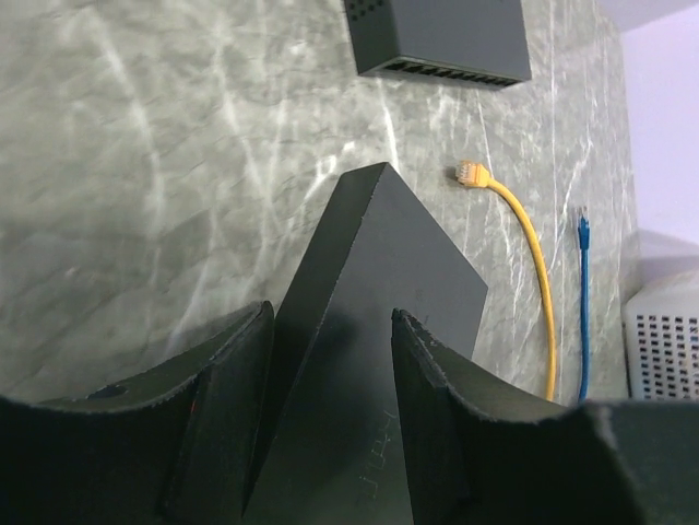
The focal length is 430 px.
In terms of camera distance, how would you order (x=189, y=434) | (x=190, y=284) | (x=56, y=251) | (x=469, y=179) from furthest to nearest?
(x=469, y=179), (x=190, y=284), (x=56, y=251), (x=189, y=434)

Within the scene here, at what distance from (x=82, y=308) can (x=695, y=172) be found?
2.676 ft

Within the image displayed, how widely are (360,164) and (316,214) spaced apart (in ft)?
0.127

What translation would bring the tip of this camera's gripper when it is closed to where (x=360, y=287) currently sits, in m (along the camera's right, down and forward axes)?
(0.011, -0.010, 0.007)

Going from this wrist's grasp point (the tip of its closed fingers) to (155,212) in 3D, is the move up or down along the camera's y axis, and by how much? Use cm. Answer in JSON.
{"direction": "up", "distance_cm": 3.3}

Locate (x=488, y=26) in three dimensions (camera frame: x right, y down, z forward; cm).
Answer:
(8.2, -13.8, 24.5)

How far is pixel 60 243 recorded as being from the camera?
110 millimetres

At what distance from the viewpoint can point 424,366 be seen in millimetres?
92

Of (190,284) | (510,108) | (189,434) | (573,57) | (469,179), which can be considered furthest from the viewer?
(573,57)

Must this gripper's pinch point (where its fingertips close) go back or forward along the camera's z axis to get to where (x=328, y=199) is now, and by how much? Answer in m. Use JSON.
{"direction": "forward", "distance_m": 0.031}

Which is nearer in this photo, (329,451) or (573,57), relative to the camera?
(329,451)

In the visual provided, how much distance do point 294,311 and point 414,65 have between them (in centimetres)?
12.8

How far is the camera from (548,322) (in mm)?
358

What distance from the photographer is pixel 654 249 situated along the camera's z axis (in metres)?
0.691

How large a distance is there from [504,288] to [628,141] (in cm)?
52.0

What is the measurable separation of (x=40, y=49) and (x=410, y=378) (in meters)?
0.126

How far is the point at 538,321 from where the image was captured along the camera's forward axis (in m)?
0.345

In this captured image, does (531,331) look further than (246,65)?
Yes

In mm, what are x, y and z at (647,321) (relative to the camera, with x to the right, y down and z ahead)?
(375, 70, 530)

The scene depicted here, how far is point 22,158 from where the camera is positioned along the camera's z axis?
0.343 ft

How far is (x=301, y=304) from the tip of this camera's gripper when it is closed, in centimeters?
1.1

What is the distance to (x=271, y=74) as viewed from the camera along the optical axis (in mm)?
162

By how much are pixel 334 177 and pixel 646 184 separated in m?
0.709

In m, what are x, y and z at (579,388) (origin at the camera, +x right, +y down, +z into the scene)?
(0.226, 0.120, 0.413)

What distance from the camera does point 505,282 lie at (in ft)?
0.992

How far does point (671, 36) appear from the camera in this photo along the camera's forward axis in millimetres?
645
